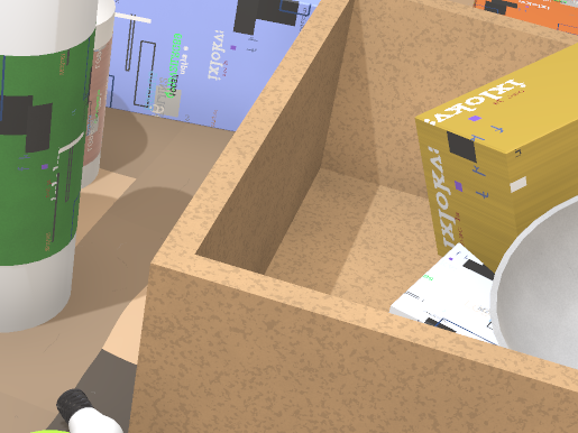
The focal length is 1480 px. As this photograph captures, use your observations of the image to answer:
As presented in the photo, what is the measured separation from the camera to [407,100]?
32.60 inches

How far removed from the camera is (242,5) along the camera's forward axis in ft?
2.765

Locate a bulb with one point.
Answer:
(91,423)

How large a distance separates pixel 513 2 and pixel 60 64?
40.1 cm

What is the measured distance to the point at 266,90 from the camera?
693mm

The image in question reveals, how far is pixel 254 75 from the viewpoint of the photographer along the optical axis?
2.844 feet

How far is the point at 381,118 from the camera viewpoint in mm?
839

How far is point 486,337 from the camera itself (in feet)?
2.142

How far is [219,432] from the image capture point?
60.4 centimetres

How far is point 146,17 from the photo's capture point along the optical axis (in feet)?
2.799

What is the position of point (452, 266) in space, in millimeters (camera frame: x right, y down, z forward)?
(77, 23, 694)

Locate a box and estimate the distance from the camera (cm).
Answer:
[560,136], 66.1 cm

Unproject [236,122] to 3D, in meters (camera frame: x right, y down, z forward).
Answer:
(-0.031, -0.056, 0.886)
